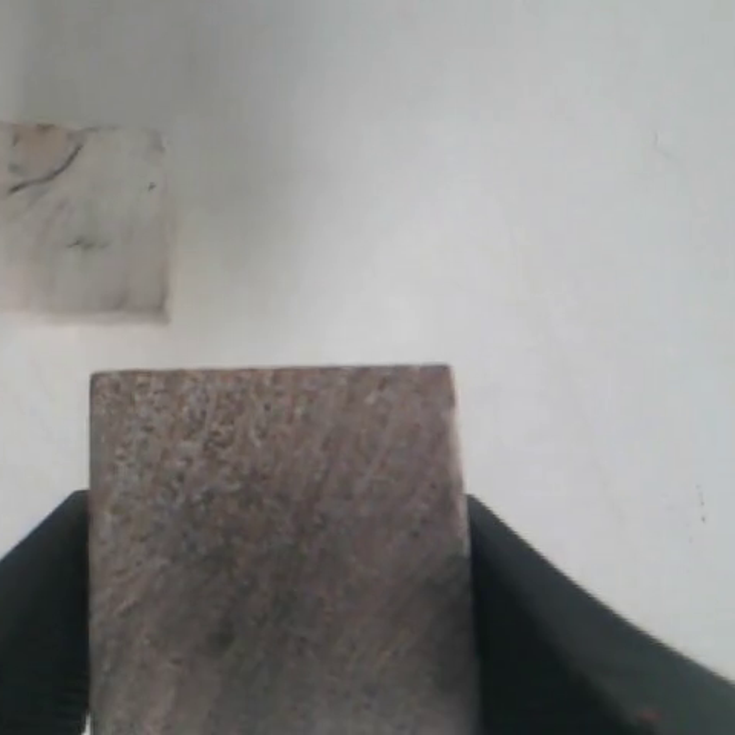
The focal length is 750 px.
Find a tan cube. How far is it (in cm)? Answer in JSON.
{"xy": [273, 538], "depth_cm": 9.1}
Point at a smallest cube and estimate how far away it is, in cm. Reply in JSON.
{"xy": [69, 216], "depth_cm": 15.3}
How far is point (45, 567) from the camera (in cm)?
8.8
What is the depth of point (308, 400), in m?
0.093
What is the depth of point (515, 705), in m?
0.082
